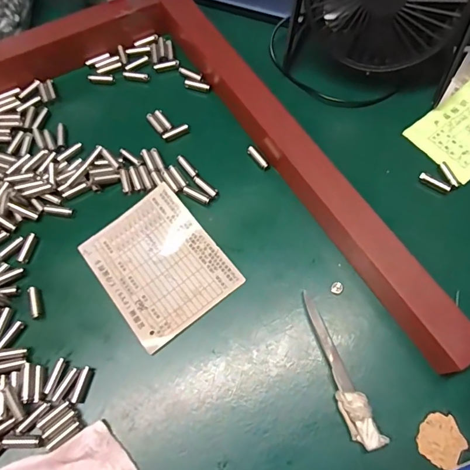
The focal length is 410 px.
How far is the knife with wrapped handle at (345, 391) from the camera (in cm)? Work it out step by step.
Endpoints: (302, 292), (385, 445)
Real size ≈ 11.7 cm
Size in pixels = sqrt((385 - 302)^2 + (445 - 292)^2) = 174 px
Distance from the camera = focal length * real size / size in pixels = 410 * 11.7 / 174 = 27.6 cm
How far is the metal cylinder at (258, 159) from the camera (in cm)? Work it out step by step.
Endpoints: (248, 147), (267, 169)
Real size ≈ 2.5 cm
Size in pixels = sqrt((267 - 248)^2 + (169 - 147)^2) = 29 px
Distance from the camera = focal length * real size / size in pixels = 410 * 2.5 / 29 = 35.3 cm
